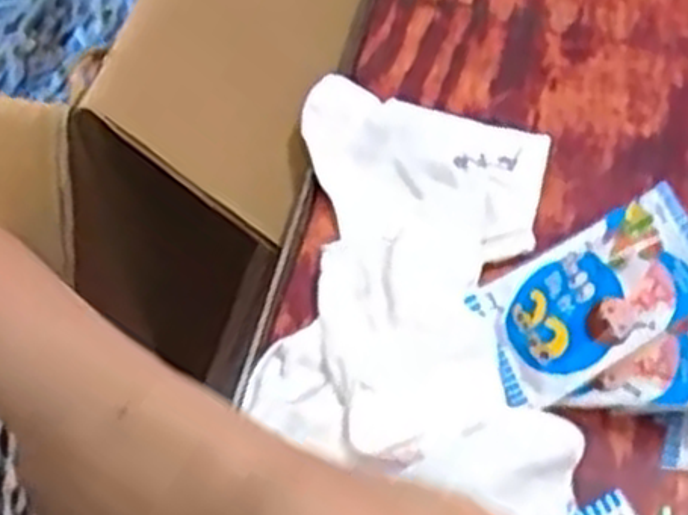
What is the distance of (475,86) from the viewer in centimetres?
56.9

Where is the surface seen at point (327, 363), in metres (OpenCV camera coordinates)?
(-0.007, 0.045, 0.468)

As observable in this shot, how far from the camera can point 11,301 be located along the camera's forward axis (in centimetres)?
38.5

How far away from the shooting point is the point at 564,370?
0.45m

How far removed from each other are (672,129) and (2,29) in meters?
0.48

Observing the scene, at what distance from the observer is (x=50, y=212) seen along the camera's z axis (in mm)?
502

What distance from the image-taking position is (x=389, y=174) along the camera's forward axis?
531 mm

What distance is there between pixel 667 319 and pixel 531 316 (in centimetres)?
5.9

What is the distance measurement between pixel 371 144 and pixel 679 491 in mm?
222

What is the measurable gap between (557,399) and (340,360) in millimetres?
93

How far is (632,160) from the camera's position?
0.54 metres

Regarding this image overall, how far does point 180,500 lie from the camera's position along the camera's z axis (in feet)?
1.01

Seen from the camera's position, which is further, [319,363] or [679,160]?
[679,160]

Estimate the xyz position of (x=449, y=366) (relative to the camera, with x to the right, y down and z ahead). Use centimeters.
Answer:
(4.5, 4.7, 46.2)

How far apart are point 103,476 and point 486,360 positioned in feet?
0.61

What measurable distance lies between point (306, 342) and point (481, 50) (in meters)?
0.20

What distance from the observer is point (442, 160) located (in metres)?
0.53

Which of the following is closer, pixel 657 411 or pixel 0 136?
pixel 657 411

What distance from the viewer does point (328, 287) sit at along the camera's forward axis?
0.49 metres

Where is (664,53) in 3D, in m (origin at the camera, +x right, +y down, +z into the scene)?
(0.173, -0.111, 0.575)
